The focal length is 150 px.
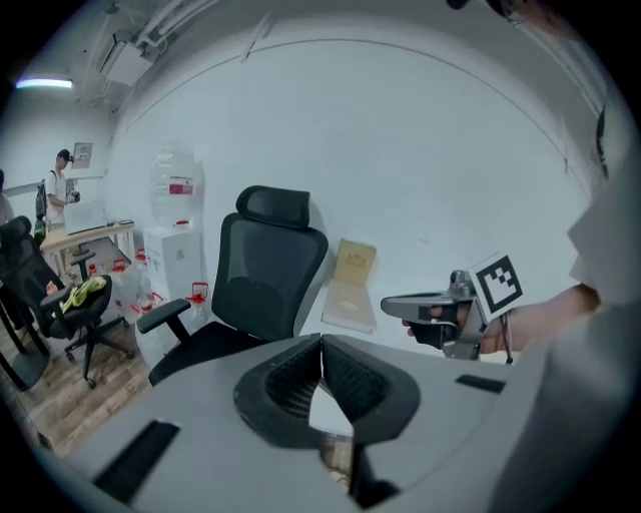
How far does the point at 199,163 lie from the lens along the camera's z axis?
0.747m

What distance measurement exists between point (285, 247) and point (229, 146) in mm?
718

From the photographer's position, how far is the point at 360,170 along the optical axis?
61.3 centimetres

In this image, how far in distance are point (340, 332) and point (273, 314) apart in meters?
0.360

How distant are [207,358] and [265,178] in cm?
89.7

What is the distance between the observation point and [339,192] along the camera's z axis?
658 mm

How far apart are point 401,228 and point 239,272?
0.789 meters

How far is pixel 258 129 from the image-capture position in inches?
25.15

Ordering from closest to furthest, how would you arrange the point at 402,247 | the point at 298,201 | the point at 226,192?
the point at 298,201 < the point at 402,247 < the point at 226,192

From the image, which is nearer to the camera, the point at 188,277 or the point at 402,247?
the point at 402,247

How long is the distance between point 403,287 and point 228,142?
1.269 m

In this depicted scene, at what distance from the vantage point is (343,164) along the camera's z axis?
0.620 m

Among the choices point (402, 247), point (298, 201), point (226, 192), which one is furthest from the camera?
point (226, 192)

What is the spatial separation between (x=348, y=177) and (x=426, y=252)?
513 millimetres

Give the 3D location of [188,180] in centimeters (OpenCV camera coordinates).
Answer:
(-81.4, -46.9, 69.9)

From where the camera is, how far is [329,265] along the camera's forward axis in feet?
2.469

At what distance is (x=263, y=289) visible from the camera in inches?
26.18

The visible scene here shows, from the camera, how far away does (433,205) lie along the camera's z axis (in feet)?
1.913

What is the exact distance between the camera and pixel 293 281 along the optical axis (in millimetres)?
644

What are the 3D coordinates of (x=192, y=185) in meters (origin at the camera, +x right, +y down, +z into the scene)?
(-0.820, -0.455, 0.746)

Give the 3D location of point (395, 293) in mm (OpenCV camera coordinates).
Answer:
(382, 187, 721)

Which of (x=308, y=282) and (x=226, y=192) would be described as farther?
(x=226, y=192)

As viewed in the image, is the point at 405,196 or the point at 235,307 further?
the point at 235,307
